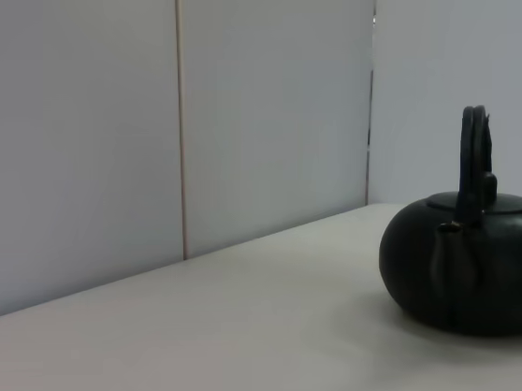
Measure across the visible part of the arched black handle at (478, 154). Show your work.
Physical size ≈ 8.0 cm
Opposite edges: (473, 224), (483, 107)
Size in pixels = sqrt((483 - 473)^2 + (224 - 107)^2) = 117 px
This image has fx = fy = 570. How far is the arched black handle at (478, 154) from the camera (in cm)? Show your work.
Depth = focal length * physical size / size in pixels = 570 * 8.0 / 117 = 39.0 cm
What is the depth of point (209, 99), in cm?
59.8
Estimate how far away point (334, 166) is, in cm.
80.3
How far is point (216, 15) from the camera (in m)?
0.591
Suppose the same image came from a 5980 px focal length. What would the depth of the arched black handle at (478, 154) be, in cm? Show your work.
Depth = focal length * physical size / size in pixels = 5980 * 8.0 / 117 = 408.9 cm
